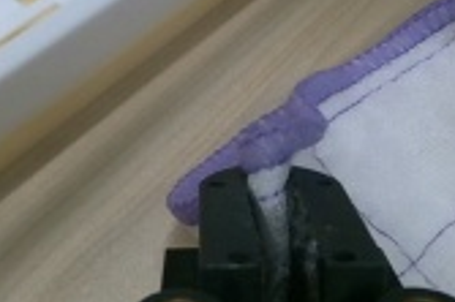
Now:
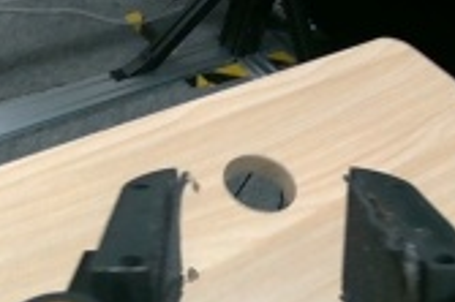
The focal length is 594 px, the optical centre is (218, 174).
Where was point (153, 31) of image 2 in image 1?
out of view
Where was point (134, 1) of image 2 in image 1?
out of view
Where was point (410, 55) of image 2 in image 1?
out of view
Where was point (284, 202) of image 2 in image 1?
out of view
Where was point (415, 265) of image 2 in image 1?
on the gripper
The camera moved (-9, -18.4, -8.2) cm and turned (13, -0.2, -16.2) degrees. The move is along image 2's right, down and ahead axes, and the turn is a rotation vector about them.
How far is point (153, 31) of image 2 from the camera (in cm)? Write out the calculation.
Match in image 1: out of view, so can't triangulate
Depth by eye ≈ 151.6 cm
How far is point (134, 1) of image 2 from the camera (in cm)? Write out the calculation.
Match in image 1: out of view, so can't triangulate
Depth by eye ≈ 161.5 cm
